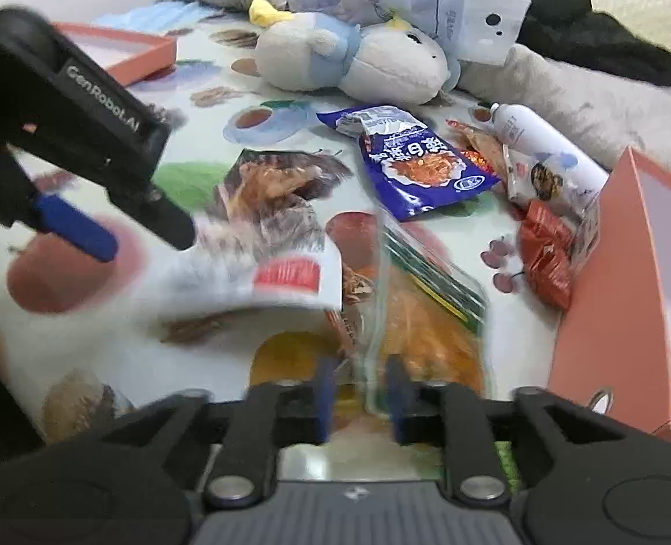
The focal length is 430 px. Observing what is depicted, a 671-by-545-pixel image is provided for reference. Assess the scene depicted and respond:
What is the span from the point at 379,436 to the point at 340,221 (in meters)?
0.179

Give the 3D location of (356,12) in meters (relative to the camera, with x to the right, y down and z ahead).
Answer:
(0.023, -0.319, 0.458)

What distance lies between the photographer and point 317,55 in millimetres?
428

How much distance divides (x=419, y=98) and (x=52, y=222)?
1.328ft

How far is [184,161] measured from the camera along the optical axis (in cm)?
35.3

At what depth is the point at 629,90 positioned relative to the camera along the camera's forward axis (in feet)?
1.918

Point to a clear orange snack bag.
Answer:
[421, 321]

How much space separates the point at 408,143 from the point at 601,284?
0.236 metres

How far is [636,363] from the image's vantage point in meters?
0.151

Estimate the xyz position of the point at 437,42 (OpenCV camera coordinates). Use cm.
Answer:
(12.5, -28.9, 47.1)

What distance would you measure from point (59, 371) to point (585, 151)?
2.106 ft

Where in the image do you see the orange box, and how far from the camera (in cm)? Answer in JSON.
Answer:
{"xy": [610, 274], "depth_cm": 23.4}

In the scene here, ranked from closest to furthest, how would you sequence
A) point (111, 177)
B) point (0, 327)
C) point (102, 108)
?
point (102, 108) → point (111, 177) → point (0, 327)

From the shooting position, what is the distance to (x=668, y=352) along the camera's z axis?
0.424 feet

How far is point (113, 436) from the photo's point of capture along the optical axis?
0.228ft

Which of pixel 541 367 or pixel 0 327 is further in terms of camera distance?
pixel 541 367

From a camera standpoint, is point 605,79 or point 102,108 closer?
point 102,108

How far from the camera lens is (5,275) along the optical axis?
0.231 m

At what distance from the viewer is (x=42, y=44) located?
9.6cm
